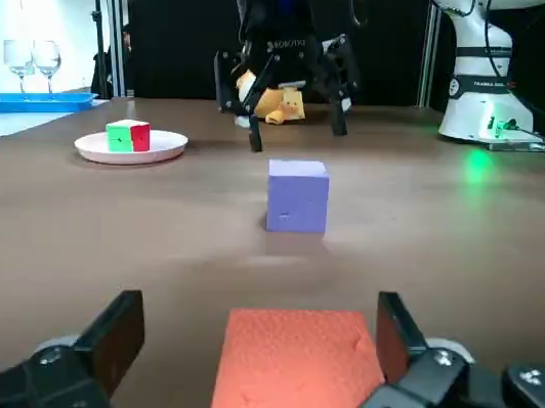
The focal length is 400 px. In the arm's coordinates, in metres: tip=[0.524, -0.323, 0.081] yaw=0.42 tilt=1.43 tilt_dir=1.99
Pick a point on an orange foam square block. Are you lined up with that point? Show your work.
Orange foam square block: at (297, 360)
Spot straight below the gripper: (262, 339)
Offset right in the picture ≈ 0.014 m
Offset up in the picture ≈ -0.012 m
Picture right, in the arm's axes = (cos(yaw), sin(yaw)) = (cos(0.42), sin(0.42)) = (0.913, 0.408)
Picture up, in the arm's axes = (-sin(yaw), cos(yaw)) = (-0.408, 0.913)
Move = offset right × picture right + offset up × picture up = 0.014 × (0.913, 0.408) + (-0.012) × (-0.408, 0.913) = (0.018, -0.005) m
Goal = tip + move = (0.524, -0.323) + (0.018, -0.005) = (0.542, -0.328) m
Distance to move = √(0.018² + (-0.005)²) = 0.019 m
Lined up (within 0.02 m)? 0.019 < 0.02, so yes
